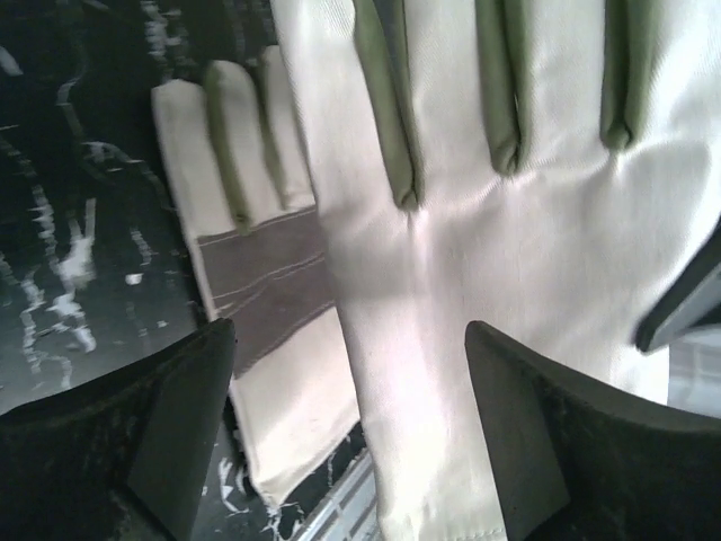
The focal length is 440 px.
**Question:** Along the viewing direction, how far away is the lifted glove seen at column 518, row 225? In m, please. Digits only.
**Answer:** 0.153

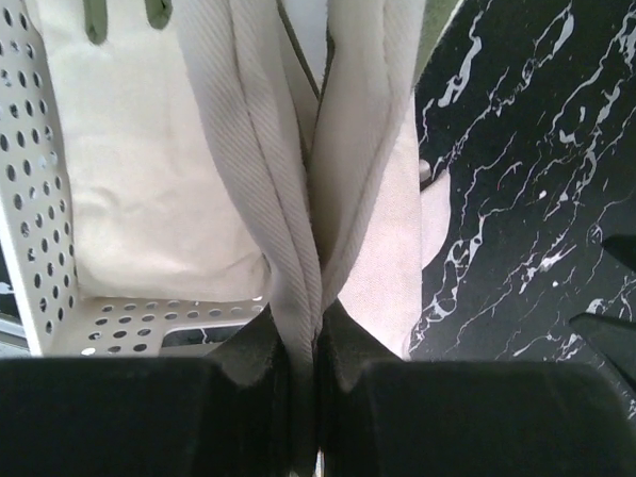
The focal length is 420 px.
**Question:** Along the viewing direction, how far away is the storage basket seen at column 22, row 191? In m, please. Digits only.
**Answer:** 0.212

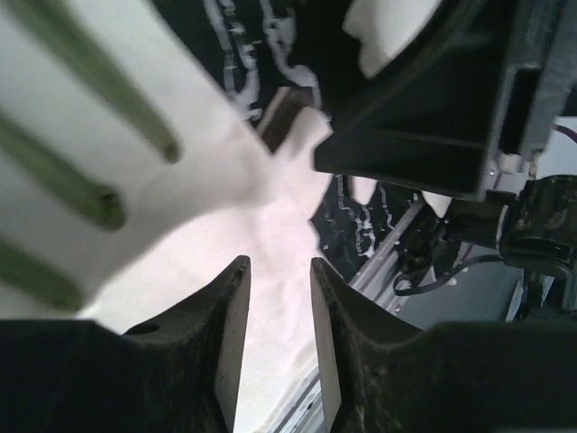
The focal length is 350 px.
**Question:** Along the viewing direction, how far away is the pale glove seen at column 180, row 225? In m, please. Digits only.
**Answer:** 0.168

